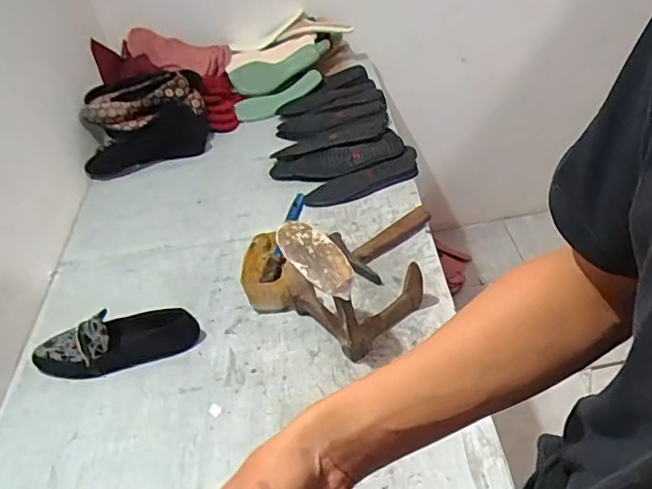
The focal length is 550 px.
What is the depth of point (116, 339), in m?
0.804
